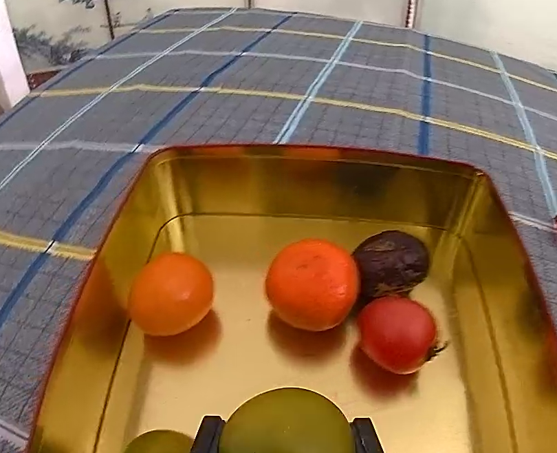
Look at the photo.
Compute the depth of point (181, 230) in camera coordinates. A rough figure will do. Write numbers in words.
twenty-three centimetres
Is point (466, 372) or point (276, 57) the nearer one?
point (466, 372)
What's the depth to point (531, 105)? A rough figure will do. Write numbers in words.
forty centimetres
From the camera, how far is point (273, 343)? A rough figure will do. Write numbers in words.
eighteen centimetres
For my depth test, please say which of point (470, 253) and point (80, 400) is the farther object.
point (470, 253)
